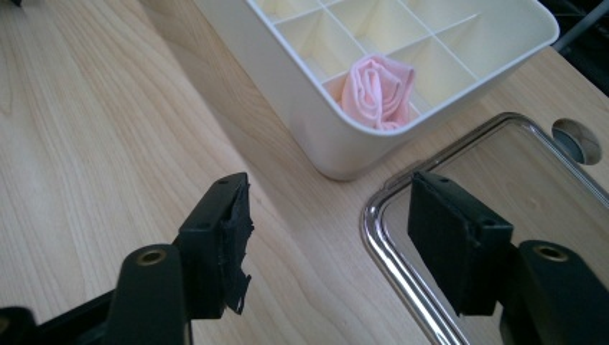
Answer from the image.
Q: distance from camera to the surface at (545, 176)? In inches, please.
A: about 10.2 inches
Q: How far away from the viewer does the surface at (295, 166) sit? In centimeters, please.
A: about 22.4 centimeters
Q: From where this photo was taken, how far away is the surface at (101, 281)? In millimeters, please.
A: about 173 millimeters
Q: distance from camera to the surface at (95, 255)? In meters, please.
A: about 0.178 meters
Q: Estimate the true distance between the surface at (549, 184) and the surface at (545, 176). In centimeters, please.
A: about 0.8 centimeters
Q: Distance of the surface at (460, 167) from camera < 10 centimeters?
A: no
